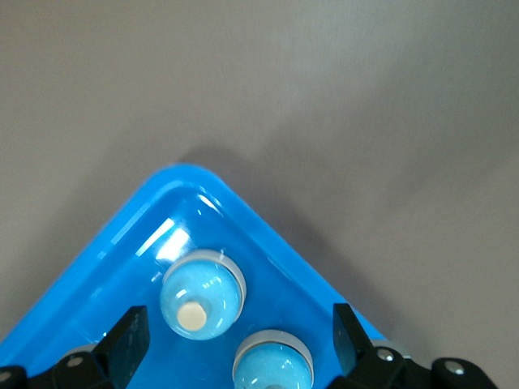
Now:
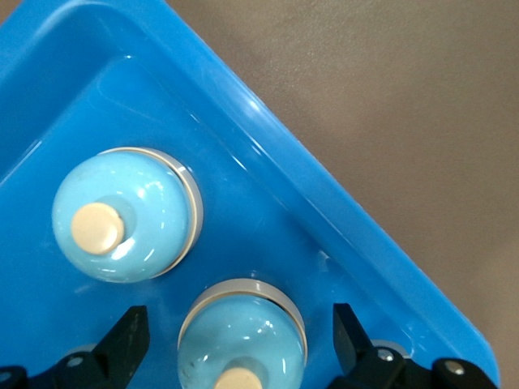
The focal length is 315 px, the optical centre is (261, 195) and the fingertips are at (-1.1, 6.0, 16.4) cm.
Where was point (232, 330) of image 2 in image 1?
[267, 367]
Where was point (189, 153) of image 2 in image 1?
[235, 251]
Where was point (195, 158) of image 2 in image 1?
[239, 254]
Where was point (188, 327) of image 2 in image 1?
[239, 364]
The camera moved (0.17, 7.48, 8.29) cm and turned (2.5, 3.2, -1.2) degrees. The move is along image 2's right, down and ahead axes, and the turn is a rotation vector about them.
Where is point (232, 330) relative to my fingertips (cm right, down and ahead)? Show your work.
In image 1: (267, 367)
Lens distortion: small
Without the rotation = (267, 367) rotated by (-2.5, -3.2, 1.2) degrees = (245, 385)
Parallax in y = 385 - 330 = 55 px
Pixels from centre = 385 - 195 = 190 px
Depth = (focal length · move down - pixels from centre · move ahead) / parallax = (315 · 7.48 - 190 · 8.29) / 55 = (2356.2 - 1575.1) / 55 = 781.1 / 55 = 14.2 cm
Right of the camera = (x - centre x) · depth / focal length = (232 - 261) · 14.2 / 315 = -1.3 cm
Down from the camera = (y - centre y) · depth / focal length = (330 - 195) · 14.2 / 315 = 6.1 cm
From the fingertips = (right, down, depth) - fingertips = (-1.3, 6.1, 14.2) - (-1.1, 6.0, 16.4) = (-0.2, 0.1, -2.2) cm
Between the fingers? yes
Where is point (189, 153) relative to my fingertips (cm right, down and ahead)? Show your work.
In image 1: (235, 251)
Lens distortion: small
Without the rotation = (235, 251) rotated by (-2.5, -3.2, 1.2) degrees = (216, 265)
Parallax in y = 265 - 153 = 112 px
Pixels from centre = 265 - 195 = 70 px
Depth = (focal length · move down - pixels from centre · move ahead) / parallax = (315 · 7.48 - 70 · 8.29) / 112 = (2356.2 - 580.3) / 112 = 1775.9 / 112 = 15.9 cm
Right of the camera = (x - centre x) · depth / focal length = (189 - 261) · 15.9 / 315 = -3.6 cm
Down from the camera = (y - centre y) · depth / focal length = (153 - 195) · 15.9 / 315 = -2.1 cm
From the fingertips = (right, down, depth) - fingertips = (-3.6, -2.1, 15.9) - (-1.1, 6.0, 16.4) = (-2.5, -8.1, -0.5) cm
Between the fingers? no
